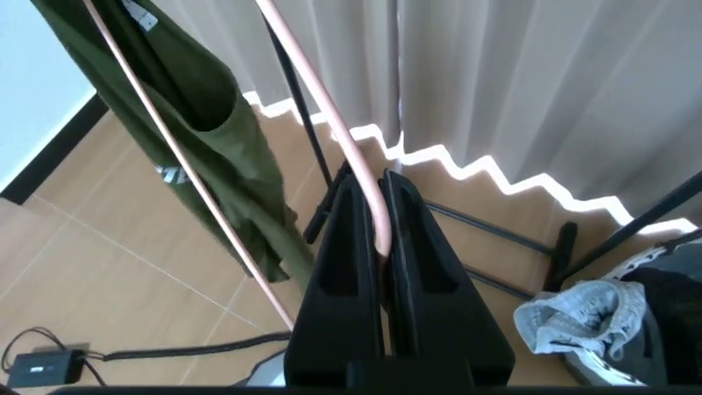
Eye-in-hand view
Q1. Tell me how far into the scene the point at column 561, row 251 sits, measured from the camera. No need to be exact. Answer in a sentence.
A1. I'd estimate 101cm.

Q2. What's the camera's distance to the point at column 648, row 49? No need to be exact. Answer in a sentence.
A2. It's 64cm away.

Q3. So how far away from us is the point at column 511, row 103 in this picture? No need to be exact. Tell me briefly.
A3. Maybe 88cm.

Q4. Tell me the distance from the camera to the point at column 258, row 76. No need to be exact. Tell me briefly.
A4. Depth: 120cm.

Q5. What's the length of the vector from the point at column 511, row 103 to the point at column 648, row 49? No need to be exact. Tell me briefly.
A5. Around 28cm.

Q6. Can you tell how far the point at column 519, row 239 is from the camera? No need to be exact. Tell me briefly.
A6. 106cm from the camera.

